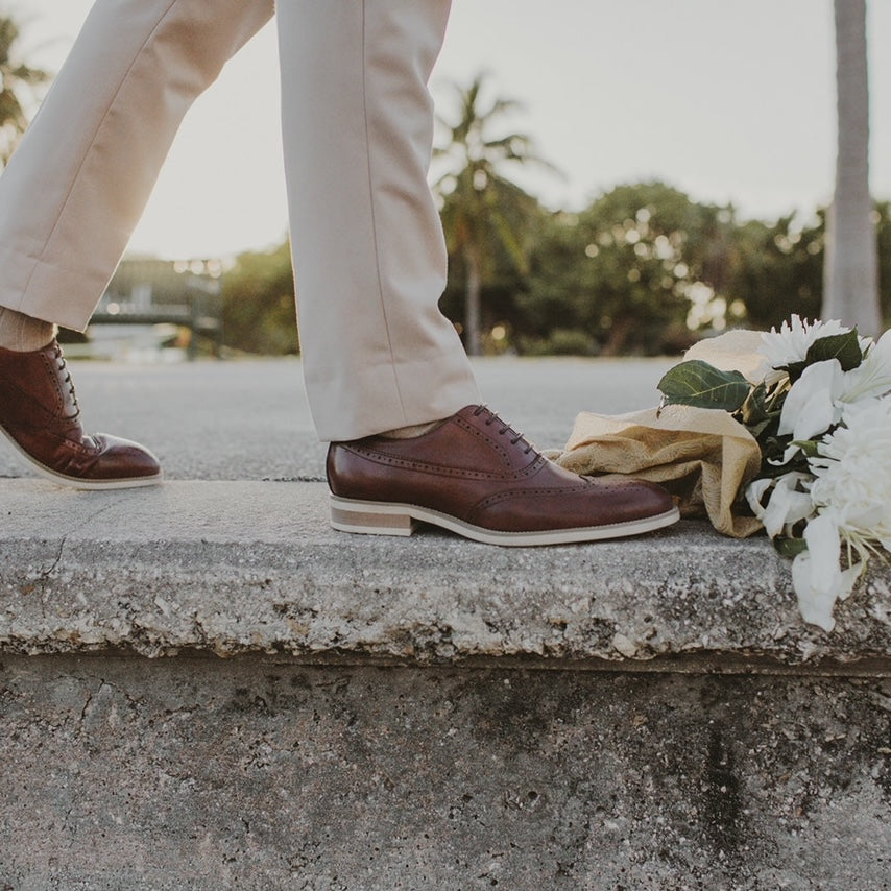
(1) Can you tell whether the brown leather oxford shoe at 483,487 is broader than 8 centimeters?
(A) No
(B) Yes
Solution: B
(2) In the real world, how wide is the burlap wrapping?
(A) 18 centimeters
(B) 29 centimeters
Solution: A
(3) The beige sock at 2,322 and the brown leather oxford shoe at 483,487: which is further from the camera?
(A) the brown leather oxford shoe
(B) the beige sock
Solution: B
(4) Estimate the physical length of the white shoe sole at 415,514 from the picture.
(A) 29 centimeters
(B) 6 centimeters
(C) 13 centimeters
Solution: A
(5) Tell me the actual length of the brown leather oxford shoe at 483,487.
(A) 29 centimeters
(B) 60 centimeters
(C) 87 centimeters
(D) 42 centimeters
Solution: A
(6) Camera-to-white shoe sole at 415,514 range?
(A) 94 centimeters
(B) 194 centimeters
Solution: A
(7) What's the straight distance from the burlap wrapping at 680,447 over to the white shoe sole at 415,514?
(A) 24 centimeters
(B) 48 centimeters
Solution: A
